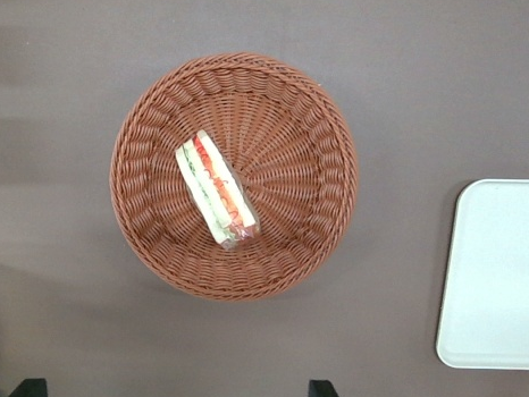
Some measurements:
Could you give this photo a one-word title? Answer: Lunch
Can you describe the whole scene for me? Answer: A round, reddish-brown woven basket sits on a plain grey surface with a wrapped sandwich inside it. Part of a white, tray-like object with rounded corners is visible at the right edge. Two small dark tips poke in along the bottom of the view.
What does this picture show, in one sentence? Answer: It shows a view from above of a wrapped sandwich in a round woven basket on a grey surface, with part of a white, tray-like object to the right.
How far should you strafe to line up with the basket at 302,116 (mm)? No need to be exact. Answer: right 120 millimeters
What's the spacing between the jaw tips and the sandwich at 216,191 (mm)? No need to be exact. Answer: ~337 millimeters
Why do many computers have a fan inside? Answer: The fan moves air through the computer to keep its parts from overheating.
